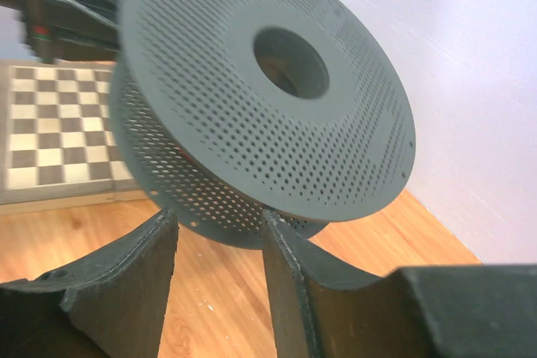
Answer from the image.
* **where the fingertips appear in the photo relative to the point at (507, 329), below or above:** above
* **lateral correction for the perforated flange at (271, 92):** right
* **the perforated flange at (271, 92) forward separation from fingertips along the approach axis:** 2.4 inches
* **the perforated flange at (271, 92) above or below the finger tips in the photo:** above
